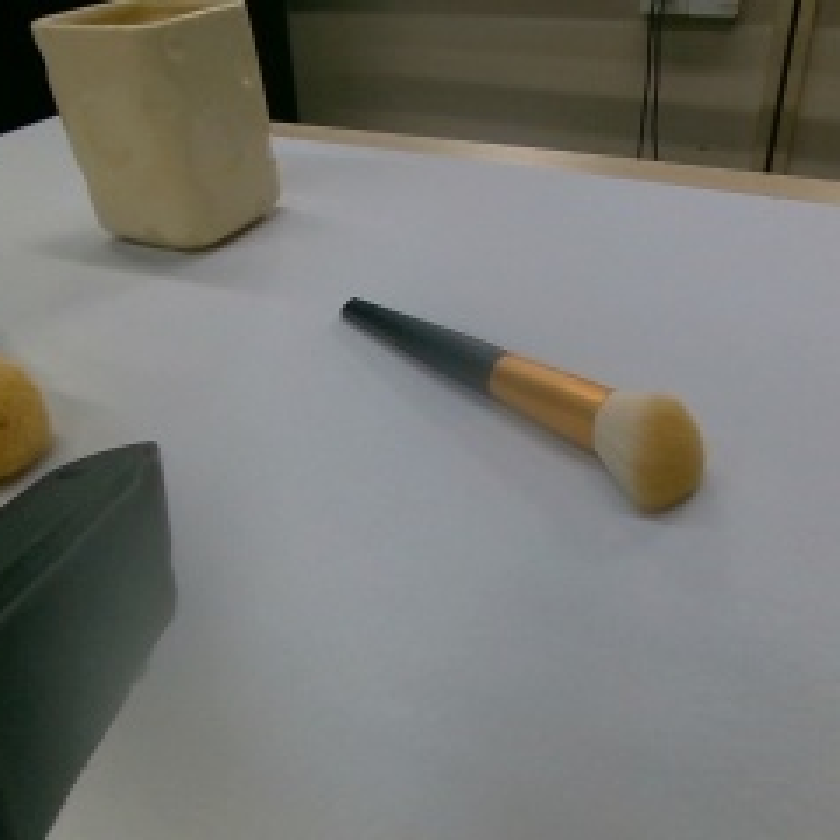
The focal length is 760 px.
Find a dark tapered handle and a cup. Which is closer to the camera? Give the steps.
Dark tapered handle: at (456, 355), depth ≈ 27.7 cm
Cup: at (148, 61), depth ≈ 33.6 cm
Compare the depths: 27.7 < 33.6
Answer: dark tapered handle
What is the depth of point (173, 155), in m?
0.36
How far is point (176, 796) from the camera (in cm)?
16.2
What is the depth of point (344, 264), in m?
0.37
